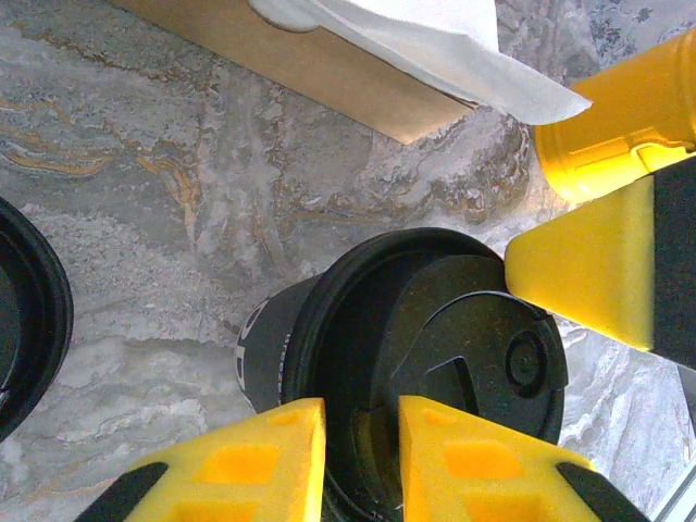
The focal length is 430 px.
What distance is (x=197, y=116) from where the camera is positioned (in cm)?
19.9

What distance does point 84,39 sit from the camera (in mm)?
178

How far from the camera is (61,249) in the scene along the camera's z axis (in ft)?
0.548

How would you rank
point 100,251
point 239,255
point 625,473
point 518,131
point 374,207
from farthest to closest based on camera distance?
1. point 625,473
2. point 518,131
3. point 374,207
4. point 239,255
5. point 100,251

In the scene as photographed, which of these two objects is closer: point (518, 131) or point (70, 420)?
point (70, 420)

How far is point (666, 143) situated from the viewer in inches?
10.17

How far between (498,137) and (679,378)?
1.028 ft

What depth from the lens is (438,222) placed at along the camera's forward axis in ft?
0.884

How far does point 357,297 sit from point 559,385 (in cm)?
6.9

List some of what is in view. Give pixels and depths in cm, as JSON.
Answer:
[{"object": "black lid", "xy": [457, 348], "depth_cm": 10.5}]

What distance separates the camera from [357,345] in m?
0.096

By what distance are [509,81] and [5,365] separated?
0.180 meters

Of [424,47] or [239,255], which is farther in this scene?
[239,255]

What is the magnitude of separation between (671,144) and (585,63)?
0.536 ft

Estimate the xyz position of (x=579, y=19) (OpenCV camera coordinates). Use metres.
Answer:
(0.204, -0.219, 0.381)

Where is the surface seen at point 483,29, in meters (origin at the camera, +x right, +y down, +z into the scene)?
(0.063, -0.113, 0.206)

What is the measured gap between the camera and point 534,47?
0.341m

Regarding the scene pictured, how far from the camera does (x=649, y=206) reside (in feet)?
0.276
